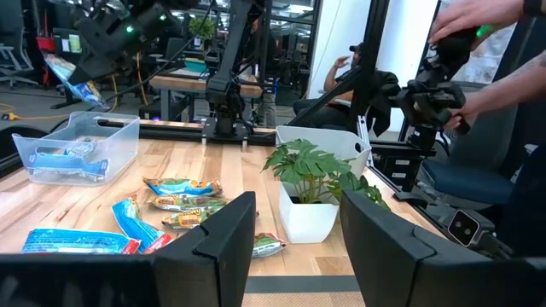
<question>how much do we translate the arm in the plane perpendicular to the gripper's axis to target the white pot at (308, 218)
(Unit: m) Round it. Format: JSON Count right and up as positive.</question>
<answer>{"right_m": 0.03, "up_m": -0.15}</answer>
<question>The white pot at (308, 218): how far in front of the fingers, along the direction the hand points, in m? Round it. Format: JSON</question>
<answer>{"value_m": 0.22}</answer>
